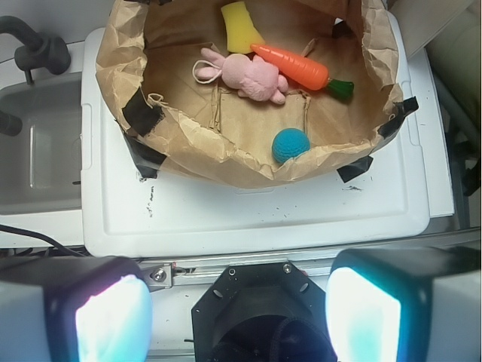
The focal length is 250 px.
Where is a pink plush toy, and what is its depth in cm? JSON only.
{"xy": [258, 79], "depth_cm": 27.0}
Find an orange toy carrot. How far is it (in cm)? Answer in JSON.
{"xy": [306, 72], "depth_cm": 27.2}
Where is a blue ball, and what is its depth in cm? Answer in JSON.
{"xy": [290, 142], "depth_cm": 26.1}
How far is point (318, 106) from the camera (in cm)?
29.7
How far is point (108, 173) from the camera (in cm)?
30.1
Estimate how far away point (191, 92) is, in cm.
30.3
